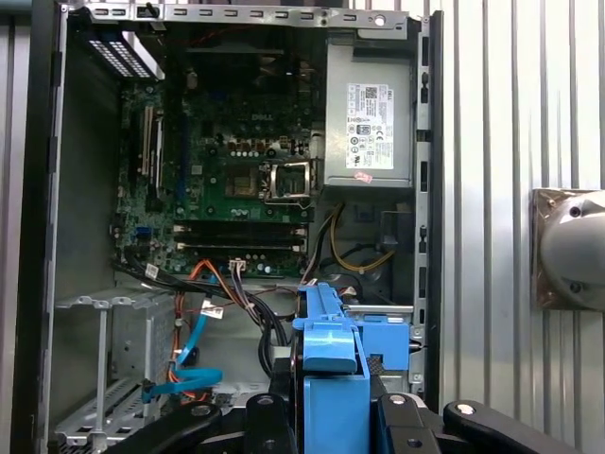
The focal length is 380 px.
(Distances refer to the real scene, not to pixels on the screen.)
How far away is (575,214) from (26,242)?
23.41 inches

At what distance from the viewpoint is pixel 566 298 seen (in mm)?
476

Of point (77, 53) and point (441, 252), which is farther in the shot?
point (77, 53)

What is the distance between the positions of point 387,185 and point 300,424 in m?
0.246

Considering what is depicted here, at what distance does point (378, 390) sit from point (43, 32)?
15.17 inches

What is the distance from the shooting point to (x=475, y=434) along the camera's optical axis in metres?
0.103

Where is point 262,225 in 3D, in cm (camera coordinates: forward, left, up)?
(46.5, 4.7, 0.7)

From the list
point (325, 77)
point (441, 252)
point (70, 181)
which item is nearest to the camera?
point (441, 252)

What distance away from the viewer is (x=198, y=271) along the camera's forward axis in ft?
1.420

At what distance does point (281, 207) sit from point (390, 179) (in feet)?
0.570

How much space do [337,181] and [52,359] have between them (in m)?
0.310

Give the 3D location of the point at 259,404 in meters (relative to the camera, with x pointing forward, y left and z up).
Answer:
(0.109, 0.012, -0.050)

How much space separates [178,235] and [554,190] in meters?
0.486

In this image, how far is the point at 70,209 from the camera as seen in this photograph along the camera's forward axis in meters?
0.364

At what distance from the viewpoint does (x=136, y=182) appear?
47.0 centimetres

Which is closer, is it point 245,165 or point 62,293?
point 62,293

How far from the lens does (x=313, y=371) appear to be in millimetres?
129

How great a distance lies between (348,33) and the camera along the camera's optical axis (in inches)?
13.26

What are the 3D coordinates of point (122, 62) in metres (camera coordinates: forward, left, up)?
(0.428, 0.205, 0.194)

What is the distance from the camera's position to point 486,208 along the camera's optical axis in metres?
0.498

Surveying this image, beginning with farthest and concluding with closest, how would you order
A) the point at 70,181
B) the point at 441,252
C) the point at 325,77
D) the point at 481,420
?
the point at 70,181 → the point at 325,77 → the point at 441,252 → the point at 481,420

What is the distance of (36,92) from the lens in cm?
31.8

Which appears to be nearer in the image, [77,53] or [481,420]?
[481,420]
